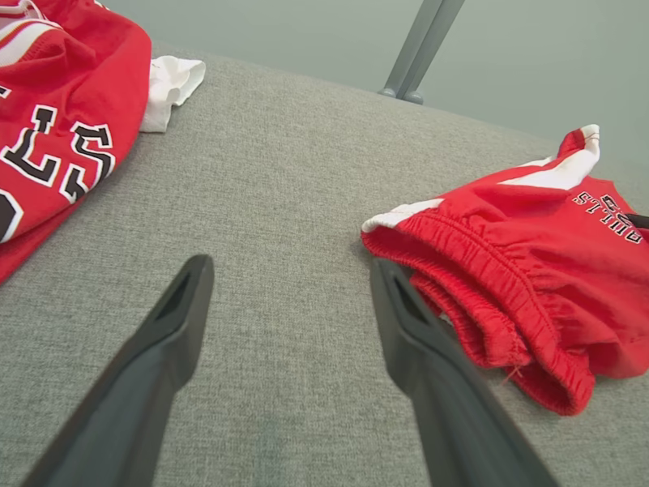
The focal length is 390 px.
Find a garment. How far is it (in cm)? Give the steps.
Location: (569, 292)
Edges: (477, 181), (623, 377)
Span in pixels = √((623 − 477)² + (377 − 181)²) = 244 px
Real span ≈ 12.3 cm
Depth = focal length × real span ÷ span in pixels = 390 × 12.3 ÷ 244 = 19.7 cm
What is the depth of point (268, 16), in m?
0.599
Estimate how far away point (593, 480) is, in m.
0.176
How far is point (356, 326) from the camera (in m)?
0.193
